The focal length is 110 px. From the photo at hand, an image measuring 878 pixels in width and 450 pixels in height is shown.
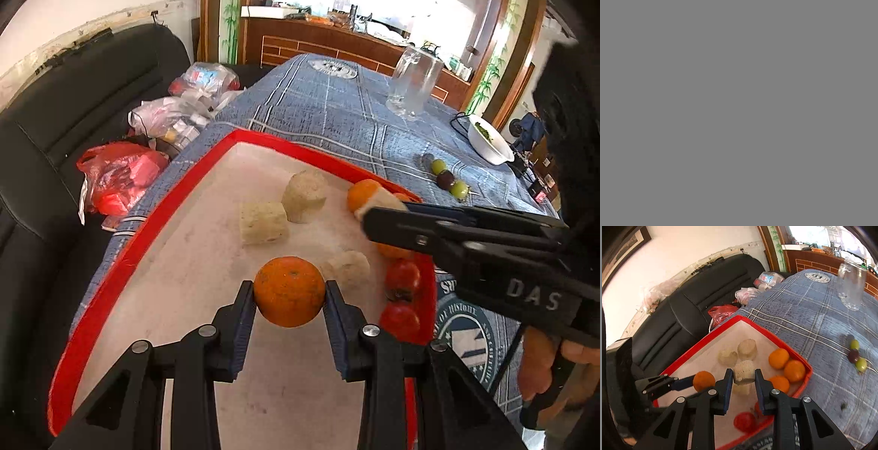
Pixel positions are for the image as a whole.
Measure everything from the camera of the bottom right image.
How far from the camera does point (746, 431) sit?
0.109 meters

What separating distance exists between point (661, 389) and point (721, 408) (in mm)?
124

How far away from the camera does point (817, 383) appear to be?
0.136 metres

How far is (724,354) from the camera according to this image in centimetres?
18.9

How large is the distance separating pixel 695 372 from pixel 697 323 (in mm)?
694

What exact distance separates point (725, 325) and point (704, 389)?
155mm

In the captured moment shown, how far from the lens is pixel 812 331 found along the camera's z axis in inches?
7.69

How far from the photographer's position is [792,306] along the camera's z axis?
0.740 ft

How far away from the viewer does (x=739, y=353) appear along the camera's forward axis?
18.6 centimetres

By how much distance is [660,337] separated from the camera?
2.297 ft

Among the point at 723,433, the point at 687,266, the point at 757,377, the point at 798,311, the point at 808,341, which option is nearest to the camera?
the point at 757,377

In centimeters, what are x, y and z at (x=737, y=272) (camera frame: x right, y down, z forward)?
(-5.1, -70.6, 86.1)

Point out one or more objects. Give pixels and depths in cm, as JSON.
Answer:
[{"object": "pale beige fruit chunk", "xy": [743, 372], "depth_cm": 11.0}, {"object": "tray", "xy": [773, 337], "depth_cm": 18.5}]

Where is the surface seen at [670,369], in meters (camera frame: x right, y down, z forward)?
(-0.176, 0.062, 0.209)

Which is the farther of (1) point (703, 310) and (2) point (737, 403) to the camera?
(1) point (703, 310)

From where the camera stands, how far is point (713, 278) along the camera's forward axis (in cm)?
78.8

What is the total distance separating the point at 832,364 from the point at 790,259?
1.217 m

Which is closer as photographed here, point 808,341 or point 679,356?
point 808,341
